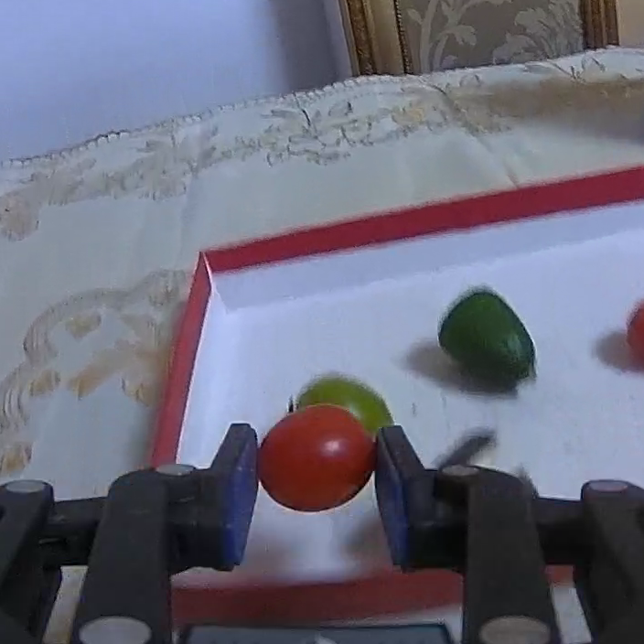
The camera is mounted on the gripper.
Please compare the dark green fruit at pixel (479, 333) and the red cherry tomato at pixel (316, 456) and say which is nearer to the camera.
the red cherry tomato
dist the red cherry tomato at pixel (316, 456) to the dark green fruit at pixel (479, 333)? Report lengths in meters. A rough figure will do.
0.13 m
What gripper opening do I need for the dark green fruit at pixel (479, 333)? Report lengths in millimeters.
40 mm
